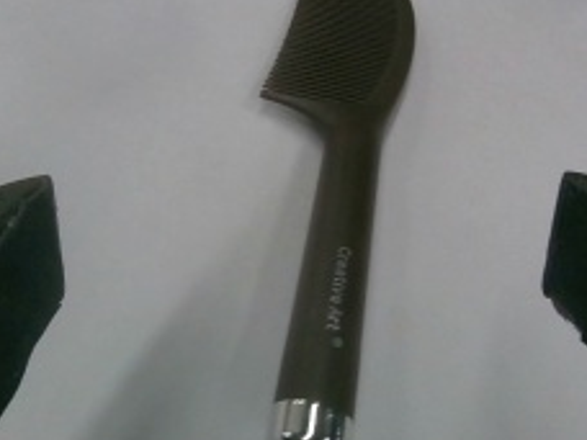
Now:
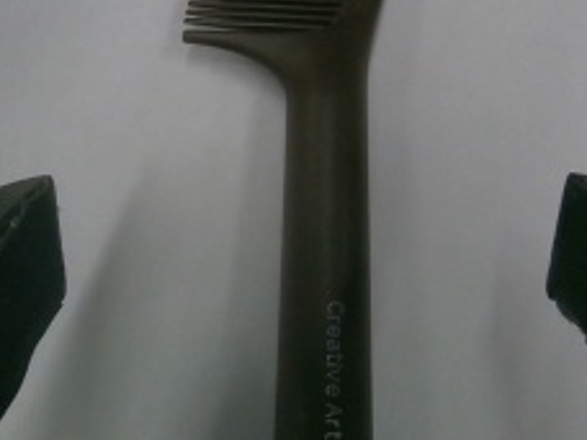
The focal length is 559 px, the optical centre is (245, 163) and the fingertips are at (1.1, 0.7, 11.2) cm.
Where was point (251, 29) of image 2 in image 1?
[306, 96]
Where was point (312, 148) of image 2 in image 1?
[339, 171]
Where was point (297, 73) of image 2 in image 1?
[334, 127]
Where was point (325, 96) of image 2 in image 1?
[350, 141]
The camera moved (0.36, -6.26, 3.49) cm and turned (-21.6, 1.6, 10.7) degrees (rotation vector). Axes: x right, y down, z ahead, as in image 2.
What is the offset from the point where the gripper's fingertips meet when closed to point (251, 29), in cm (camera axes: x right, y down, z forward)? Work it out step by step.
Match in image 1: (306, 96)
Lens distortion: small
Corrected for the turn = (306, 96) rotated by (21.6, -1.6, -10.7) degrees = (260, -149)
Parallax in y = -149 − 29 = -178 px
Pixels from centre = -149 − 163 = -312 px
Depth = (focal length × move down − pixels from centre × move ahead) / parallax = (559 × (-6.26) − (-312) × 3.49) / (-178) = (-3499.34 − (-1088.88)) / (-178) = -2410.46 / (-178) = 13.5 cm
Right of the camera = (x − centre x) × depth / focal length = (251 − 245) × 13.5 / 559 = 0.1 cm
Down from the camera = (y − centre y) × depth / focal length = (29 − 163) × 13.5 / 559 = -3.2 cm
From the fingertips = (right, down, depth) − fingertips = (0.1, -3.2, 13.5) − (1.1, 0.7, 11.2) = (-1.0, -3.9, 2.3) cm
Between the fingers? no
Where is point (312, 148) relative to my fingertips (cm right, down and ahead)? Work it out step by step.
Match in image 1: (339, 171)
Lens distortion: small
Corrected for the turn = (339, 171) rotated by (21.6, -1.6, -10.7) degrees = (308, -66)
Parallax in y = -66 − 148 = -214 px
Pixels from centre = -66 − 163 = -229 px
Depth = (focal length × move down − pixels from centre × move ahead) / parallax = (559 × (-6.26) − (-229) × 3.49) / (-214) = (-3499.34 − (-799.21)) / (-214) = -2700.13 / (-214) = 12.6 cm
Right of the camera = (x − centre x) × depth / focal length = (312 − 245) × 12.6 / 559 = 1.5 cm
Down from the camera = (y − centre y) × depth / focal length = (148 − 163) × 12.6 / 559 = -0.3 cm
From the fingertips = (right, down, depth) − fingertips = (1.5, -0.3, 12.6) − (1.1, 0.7, 11.2) = (0.4, -1.0, 1.4) cm
Between the fingers? no
